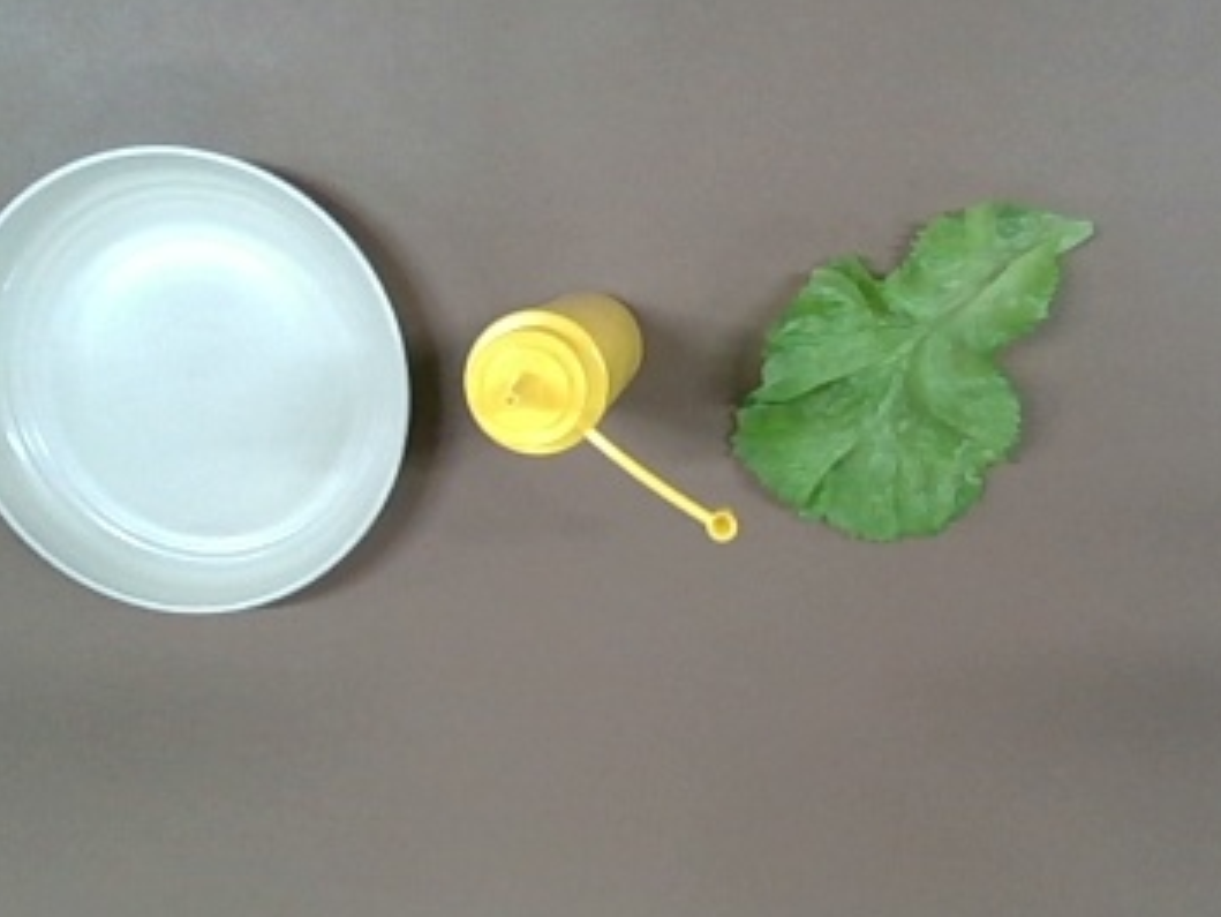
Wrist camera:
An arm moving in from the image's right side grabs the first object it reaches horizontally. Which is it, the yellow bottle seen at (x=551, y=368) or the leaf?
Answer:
The leaf.
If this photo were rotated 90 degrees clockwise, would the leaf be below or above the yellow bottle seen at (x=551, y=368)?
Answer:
Below.
